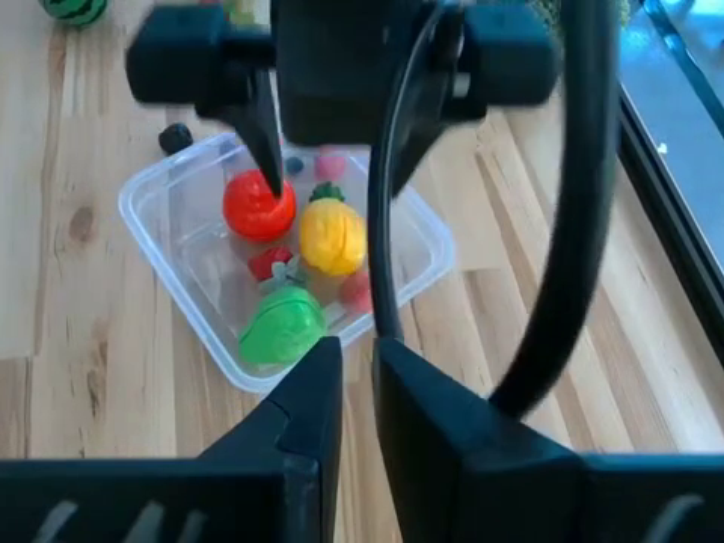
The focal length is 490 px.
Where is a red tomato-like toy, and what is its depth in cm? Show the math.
Position in the image: (258, 216)
Edges: (223, 195), (293, 218)
Span in pixels = √((293 − 223)² + (218 − 195)²) = 74 px
True span ≈ 5.3 cm
Depth = focal length × true span ÷ span in pixels = 490 × 5.3 ÷ 74 = 35.1 cm
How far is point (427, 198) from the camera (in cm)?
41.3
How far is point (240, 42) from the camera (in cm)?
21.5
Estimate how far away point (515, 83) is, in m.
0.190
